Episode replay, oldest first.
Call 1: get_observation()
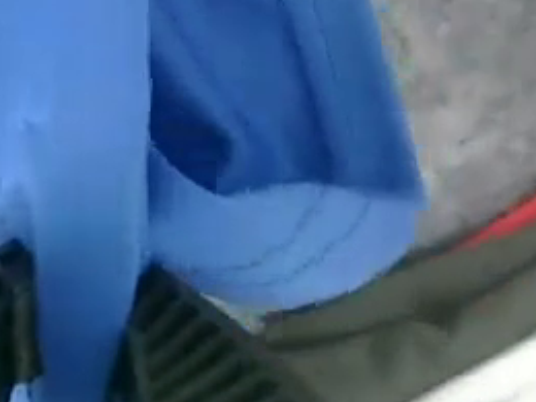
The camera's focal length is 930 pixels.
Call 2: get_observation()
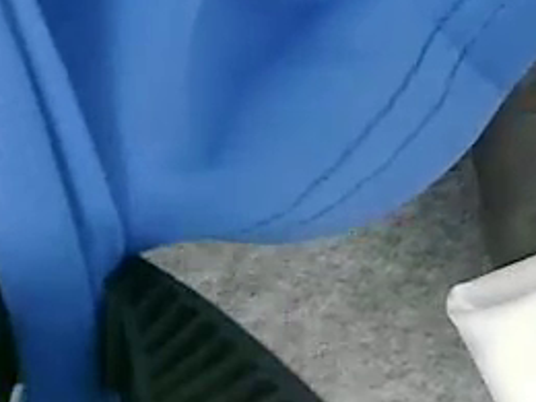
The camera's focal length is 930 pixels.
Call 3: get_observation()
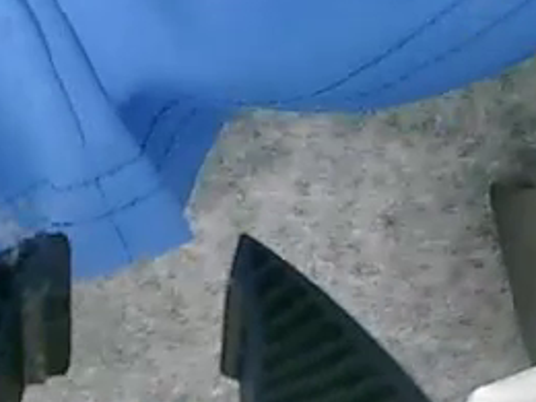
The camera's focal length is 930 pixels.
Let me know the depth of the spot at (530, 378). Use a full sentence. The distance between the lens and the spot at (530, 378) is 18.0 cm.
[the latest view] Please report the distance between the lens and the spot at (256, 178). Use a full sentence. Measured from the camera, the spot at (256, 178) is 19.2 cm away.
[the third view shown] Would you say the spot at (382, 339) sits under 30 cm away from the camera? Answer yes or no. yes
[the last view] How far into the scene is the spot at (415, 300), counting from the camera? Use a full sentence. The spot at (415, 300) has a depth from the camera of 21.2 cm.
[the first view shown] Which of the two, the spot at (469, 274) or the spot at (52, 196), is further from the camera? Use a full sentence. Of the two, the spot at (469, 274) and the spot at (52, 196), the farther is the spot at (469, 274).
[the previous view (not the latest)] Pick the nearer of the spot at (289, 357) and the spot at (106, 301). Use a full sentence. Comparing the spot at (289, 357) with the spot at (106, 301), the nearer to the camera is the spot at (106, 301).
